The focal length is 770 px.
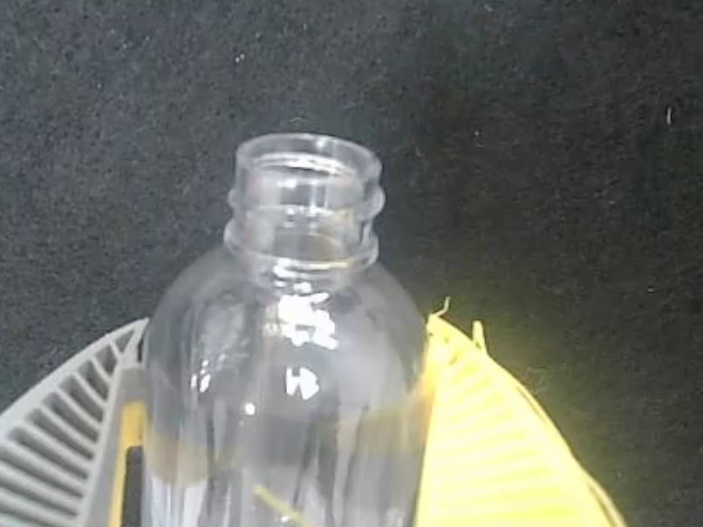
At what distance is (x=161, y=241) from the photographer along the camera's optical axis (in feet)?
0.575

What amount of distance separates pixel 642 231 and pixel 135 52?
0.119m

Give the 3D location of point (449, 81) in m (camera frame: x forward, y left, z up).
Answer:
(0.166, -0.021, 0.039)

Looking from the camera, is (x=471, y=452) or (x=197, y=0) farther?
(x=197, y=0)

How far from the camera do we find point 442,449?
105 millimetres

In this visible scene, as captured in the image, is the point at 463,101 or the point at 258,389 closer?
the point at 258,389

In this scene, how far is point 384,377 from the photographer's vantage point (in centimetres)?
11.1

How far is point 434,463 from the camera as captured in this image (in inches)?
4.03

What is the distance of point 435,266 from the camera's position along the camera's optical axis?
18.5 cm

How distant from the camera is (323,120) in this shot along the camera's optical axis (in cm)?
16.7

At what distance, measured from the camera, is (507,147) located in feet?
0.569

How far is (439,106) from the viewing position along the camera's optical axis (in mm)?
168

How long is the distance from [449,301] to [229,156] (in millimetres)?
63

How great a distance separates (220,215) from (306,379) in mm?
75

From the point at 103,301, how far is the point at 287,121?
0.204ft

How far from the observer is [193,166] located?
168mm

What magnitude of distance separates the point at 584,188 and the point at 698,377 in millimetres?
60

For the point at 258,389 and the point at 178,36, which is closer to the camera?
the point at 258,389

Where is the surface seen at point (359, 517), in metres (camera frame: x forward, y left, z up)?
(0.112, -0.001, -0.036)

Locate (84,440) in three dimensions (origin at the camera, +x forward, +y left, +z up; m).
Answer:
(0.099, 0.035, -0.023)

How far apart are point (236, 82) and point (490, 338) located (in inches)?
3.41
